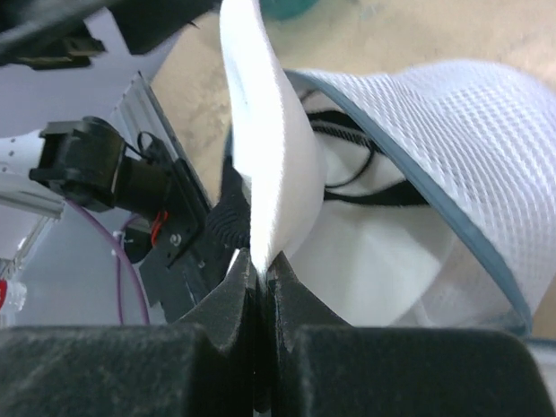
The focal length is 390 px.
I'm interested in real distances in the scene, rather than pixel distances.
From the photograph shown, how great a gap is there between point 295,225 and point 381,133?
4.9cm

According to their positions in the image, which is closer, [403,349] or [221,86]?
[403,349]

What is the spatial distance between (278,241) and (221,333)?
2.00 inches

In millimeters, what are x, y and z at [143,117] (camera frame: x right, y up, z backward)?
(-216, 145, -619)

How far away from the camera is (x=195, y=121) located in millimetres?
515

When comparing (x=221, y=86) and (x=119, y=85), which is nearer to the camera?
(x=221, y=86)

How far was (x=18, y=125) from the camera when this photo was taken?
630 mm

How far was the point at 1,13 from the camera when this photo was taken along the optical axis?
0.166 m

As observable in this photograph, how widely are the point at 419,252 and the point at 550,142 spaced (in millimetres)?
78

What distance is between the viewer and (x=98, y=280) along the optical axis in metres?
0.556

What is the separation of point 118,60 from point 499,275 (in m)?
0.675

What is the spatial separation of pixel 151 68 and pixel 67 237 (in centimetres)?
33.1

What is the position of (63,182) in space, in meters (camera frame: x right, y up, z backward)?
(-0.214, 0.026, -0.379)

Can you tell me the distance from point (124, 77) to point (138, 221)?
298mm

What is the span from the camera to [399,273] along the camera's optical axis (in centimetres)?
20.8

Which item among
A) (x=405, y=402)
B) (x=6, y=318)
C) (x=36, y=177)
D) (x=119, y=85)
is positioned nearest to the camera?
(x=405, y=402)

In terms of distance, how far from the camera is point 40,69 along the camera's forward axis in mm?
210

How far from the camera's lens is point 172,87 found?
588 mm

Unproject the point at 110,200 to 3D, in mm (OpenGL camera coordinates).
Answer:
(-181, 9, -416)

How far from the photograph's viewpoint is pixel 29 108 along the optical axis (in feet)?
2.045

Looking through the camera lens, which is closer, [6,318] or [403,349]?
[403,349]

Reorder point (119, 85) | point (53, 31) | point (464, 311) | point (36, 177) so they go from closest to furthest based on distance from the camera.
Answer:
1. point (53, 31)
2. point (464, 311)
3. point (36, 177)
4. point (119, 85)

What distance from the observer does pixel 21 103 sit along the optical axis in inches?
24.11
